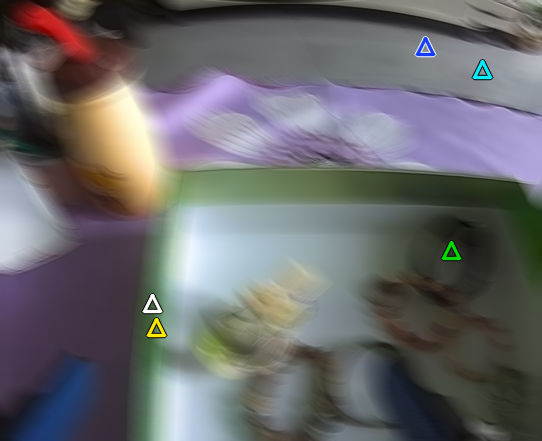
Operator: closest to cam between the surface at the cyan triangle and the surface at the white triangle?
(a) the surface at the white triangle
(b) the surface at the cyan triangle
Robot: a
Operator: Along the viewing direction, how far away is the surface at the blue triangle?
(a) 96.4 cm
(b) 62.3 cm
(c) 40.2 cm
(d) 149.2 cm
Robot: d
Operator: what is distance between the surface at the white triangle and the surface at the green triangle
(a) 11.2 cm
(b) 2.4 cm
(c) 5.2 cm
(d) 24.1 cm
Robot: d
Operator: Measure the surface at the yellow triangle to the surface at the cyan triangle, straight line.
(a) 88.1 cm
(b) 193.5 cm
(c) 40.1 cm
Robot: b
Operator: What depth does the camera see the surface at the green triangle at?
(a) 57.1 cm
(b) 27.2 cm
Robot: b
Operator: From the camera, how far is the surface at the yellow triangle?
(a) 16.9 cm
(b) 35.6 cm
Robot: a
